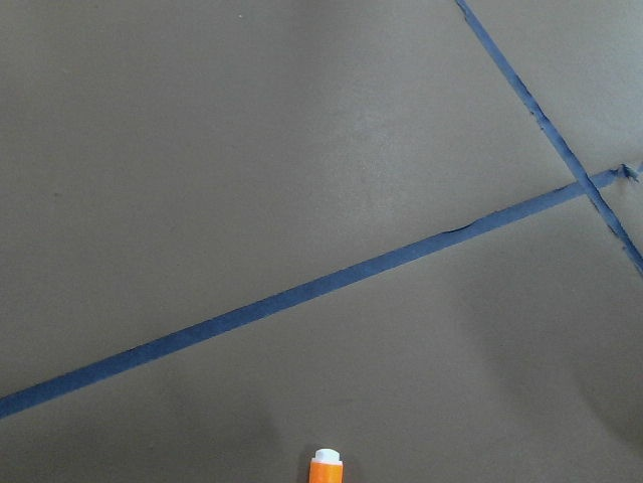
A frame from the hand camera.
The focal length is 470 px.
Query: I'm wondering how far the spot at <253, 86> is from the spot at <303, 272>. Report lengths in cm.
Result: About 14.0 cm.
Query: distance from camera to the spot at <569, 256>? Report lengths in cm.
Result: Close to 29.8 cm.
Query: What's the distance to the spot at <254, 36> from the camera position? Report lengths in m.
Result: About 0.342 m from the camera.
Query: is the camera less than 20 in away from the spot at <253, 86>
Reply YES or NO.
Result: YES
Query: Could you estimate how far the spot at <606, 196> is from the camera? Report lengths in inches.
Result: I'd say 12.5 in.
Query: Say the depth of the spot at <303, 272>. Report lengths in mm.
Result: Somewhere near 278 mm.
